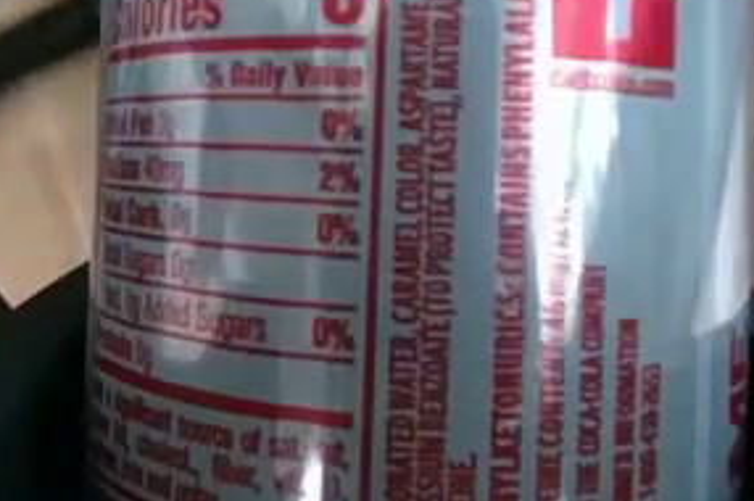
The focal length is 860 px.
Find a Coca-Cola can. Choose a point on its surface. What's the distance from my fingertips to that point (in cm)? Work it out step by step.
Where the fingertips would meet: at (410, 286), depth ~ 10.9 cm
Coca-Cola can: at (420, 309), depth ~ 6.2 cm
Forward = object depth - fingertip depth = 6.2 - 10.9 = -4.7 cm
Right of the fingertips ~ -0.4 cm
Down from the fingertips ~ -0.6 cm
Total distance = sqrt(forward**2 + right**2 + down**2) = sqrt((-4.7)**2 + (-0.4)**2 + (-0.6)**2) = 4.8 cm
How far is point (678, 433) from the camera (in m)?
0.066
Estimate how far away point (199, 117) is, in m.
0.068
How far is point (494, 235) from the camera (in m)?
0.062
